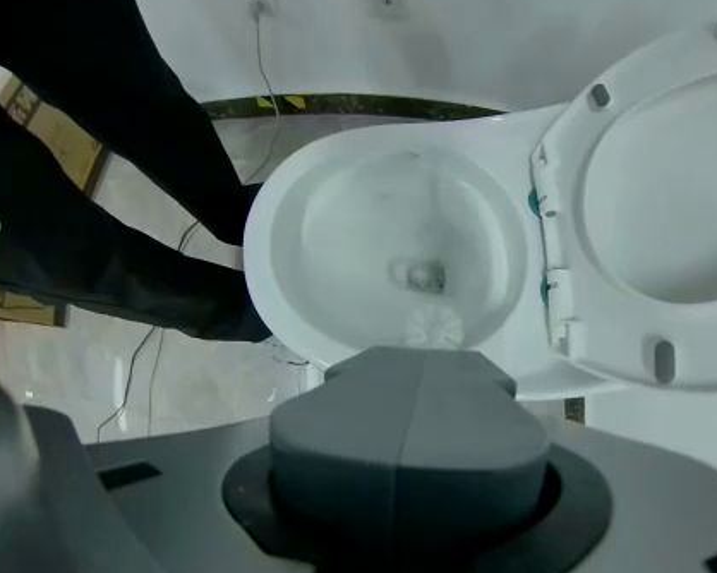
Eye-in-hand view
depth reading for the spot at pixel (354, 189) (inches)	16
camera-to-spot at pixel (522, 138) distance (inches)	12
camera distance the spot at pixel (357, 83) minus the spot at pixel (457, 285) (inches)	9
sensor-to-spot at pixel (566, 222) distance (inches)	10
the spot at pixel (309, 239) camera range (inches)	16
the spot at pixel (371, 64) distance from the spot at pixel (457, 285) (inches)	28
